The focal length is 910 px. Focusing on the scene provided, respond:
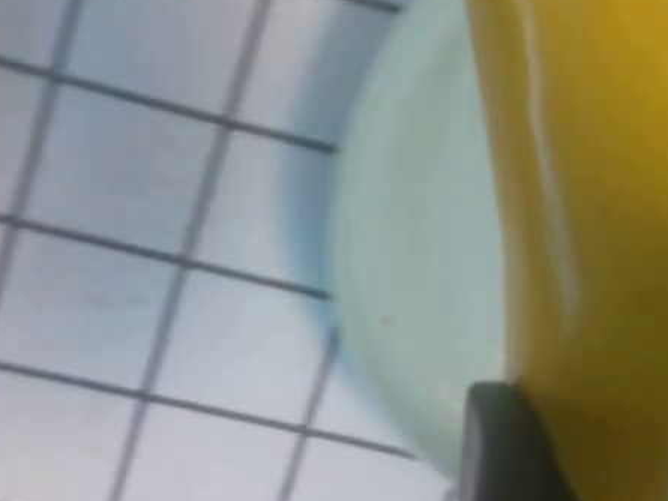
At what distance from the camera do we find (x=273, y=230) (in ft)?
0.841

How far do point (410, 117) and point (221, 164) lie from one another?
0.176ft

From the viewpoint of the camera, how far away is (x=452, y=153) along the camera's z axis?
253mm

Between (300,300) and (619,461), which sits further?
(300,300)

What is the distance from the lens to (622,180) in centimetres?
10.1

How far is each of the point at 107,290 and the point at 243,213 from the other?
0.144 feet

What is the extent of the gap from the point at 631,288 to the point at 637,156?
0.015 m

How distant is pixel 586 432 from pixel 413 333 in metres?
0.149

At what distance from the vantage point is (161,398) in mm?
258

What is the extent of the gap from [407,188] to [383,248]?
0.059ft

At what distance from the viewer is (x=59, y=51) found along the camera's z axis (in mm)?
247

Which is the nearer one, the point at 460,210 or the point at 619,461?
the point at 619,461

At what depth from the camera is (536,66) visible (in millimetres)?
104

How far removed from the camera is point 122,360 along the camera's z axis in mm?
256

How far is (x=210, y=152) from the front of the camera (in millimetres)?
253

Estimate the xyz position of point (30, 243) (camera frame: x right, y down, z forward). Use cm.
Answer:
(-8.4, -0.2, 25.1)

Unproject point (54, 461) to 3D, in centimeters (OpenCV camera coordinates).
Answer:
(-8.0, 6.0, 25.8)

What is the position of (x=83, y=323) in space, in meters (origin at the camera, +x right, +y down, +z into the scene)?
(-0.071, 0.021, 0.255)

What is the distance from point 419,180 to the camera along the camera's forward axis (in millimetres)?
254

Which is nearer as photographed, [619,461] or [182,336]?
[619,461]

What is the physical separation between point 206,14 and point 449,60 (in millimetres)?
67
